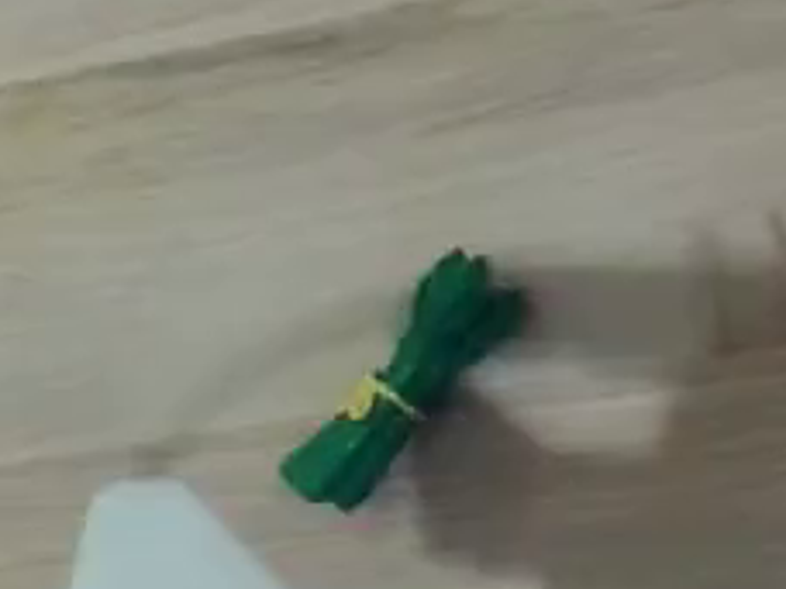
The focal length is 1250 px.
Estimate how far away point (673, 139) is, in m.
0.443
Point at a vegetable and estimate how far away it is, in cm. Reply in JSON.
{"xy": [401, 380], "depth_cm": 42.9}
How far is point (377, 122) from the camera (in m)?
0.460
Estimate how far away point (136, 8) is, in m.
0.481
